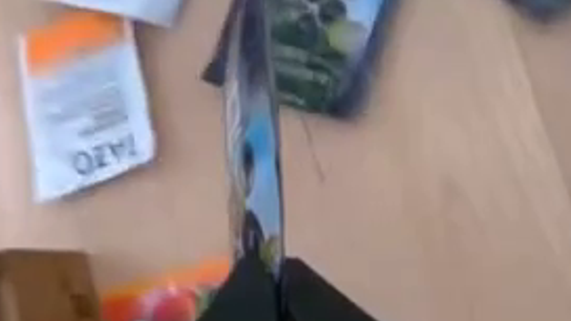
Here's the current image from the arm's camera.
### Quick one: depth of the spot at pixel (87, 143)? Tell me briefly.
The camera is 289mm from the spot at pixel (87, 143).

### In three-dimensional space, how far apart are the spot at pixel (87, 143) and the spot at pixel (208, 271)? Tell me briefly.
Around 82mm.

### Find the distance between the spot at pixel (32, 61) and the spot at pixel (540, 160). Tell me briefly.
roughly 220mm

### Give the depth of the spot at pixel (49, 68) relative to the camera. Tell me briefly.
Approximately 303mm.

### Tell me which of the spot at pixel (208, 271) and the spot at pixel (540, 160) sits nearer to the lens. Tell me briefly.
The spot at pixel (540, 160) is nearer.

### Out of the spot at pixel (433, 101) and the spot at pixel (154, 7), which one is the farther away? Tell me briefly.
The spot at pixel (154, 7) is the more distant one.

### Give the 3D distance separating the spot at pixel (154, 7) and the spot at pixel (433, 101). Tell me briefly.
Around 122mm, point to point.

